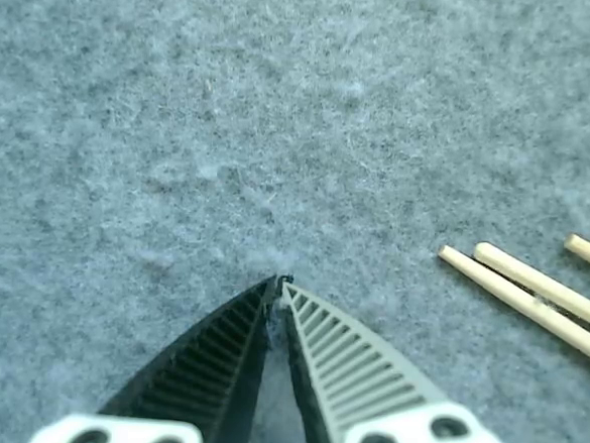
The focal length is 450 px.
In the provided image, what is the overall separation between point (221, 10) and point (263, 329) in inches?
3.84

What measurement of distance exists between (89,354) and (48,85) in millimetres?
81

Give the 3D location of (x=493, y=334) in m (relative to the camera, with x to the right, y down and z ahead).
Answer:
(0.059, 0.033, 0.134)

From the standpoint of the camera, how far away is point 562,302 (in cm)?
13.0

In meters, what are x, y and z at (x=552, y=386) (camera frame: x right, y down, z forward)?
(0.076, 0.049, 0.133)

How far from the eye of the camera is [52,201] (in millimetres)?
138

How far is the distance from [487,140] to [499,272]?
0.131ft

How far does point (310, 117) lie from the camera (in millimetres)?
138

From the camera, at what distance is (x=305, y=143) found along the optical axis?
13.8 cm

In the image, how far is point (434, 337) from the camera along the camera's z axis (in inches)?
5.28

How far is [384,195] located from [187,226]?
60 millimetres

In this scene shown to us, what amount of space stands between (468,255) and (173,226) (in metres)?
0.089

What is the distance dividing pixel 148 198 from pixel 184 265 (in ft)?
0.075

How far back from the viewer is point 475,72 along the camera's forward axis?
139 mm

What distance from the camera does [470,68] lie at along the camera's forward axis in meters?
0.139

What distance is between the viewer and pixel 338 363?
8.8 centimetres

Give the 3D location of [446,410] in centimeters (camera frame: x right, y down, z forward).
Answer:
(2.4, 3.0, 7.1)

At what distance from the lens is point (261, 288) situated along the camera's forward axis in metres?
0.125
